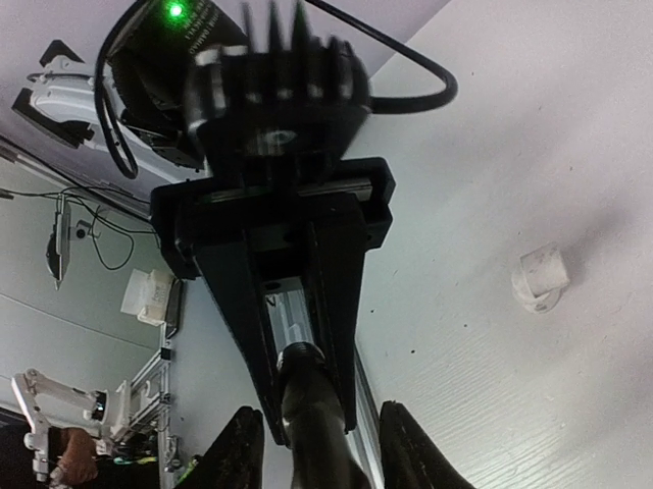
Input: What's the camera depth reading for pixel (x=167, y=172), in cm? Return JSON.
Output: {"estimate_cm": 43.5}
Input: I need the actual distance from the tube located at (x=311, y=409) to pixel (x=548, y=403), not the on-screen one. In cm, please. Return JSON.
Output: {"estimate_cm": 22.3}
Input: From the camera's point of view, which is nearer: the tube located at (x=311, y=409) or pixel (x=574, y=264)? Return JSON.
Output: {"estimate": "tube located at (x=311, y=409)"}
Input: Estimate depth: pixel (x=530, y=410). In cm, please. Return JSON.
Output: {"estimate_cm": 22.4}
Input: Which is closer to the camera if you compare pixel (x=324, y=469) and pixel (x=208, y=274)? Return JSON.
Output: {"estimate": "pixel (x=324, y=469)"}
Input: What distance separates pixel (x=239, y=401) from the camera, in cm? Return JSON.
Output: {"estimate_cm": 50.6}
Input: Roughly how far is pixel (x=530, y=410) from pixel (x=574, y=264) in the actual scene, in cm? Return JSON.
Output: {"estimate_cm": 12.5}
